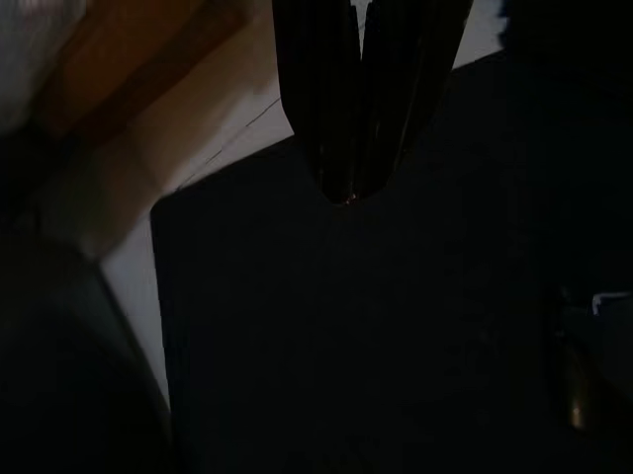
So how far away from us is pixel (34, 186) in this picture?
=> ~80.7 cm
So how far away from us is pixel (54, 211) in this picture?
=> ~83.3 cm
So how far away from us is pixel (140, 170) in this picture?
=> ~81.5 cm
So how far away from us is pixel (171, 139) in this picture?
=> ~80.8 cm
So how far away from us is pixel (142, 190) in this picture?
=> ~81.4 cm
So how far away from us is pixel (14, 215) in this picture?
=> ~80.5 cm
